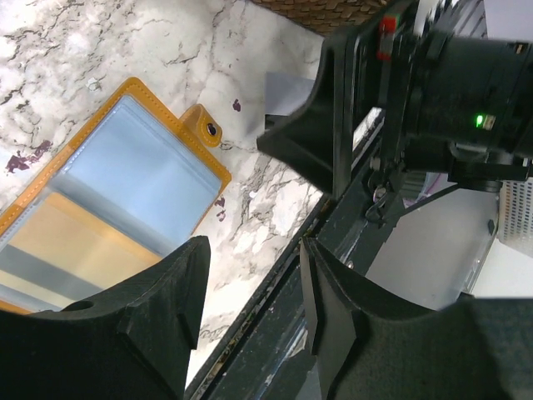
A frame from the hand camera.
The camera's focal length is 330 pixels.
> From the jaws, how far left or right is the card holder at <121, 197> (mm)? Roughly is fine. Use signs: + is right.
-87
> Estimate how much forward motion is left before the fingertips come level with the card holder at <121, 197>. [mm] Roughly is fine.
53
